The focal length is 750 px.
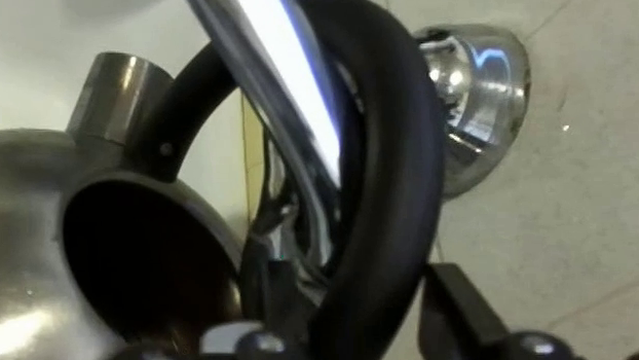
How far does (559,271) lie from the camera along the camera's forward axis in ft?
0.844

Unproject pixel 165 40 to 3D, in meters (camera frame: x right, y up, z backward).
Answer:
(-0.107, 0.097, -0.522)

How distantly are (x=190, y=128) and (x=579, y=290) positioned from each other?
0.136m

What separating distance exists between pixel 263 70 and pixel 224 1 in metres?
0.018

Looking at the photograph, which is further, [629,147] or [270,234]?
[629,147]

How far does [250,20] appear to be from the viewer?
174 mm

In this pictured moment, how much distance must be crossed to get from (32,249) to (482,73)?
177 mm

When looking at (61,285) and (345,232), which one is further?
(61,285)

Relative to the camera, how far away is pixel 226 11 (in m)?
0.172

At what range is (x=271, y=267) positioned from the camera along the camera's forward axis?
159mm

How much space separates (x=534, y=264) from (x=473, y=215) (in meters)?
0.038

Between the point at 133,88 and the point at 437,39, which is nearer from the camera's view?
the point at 133,88

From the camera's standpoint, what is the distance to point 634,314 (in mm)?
231

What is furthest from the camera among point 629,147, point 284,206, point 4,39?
point 4,39

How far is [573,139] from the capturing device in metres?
0.268

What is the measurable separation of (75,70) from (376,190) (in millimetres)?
447

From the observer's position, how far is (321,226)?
186 millimetres

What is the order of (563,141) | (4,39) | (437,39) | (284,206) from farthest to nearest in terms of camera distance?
(4,39)
(437,39)
(563,141)
(284,206)

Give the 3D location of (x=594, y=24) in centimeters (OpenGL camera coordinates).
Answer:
(9.2, 5.3, -27.6)

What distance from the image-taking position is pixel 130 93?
0.918ft

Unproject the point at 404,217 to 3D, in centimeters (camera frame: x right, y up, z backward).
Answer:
(1.8, -0.8, -16.4)

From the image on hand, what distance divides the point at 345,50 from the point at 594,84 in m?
0.115

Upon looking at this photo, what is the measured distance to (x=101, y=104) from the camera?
278mm
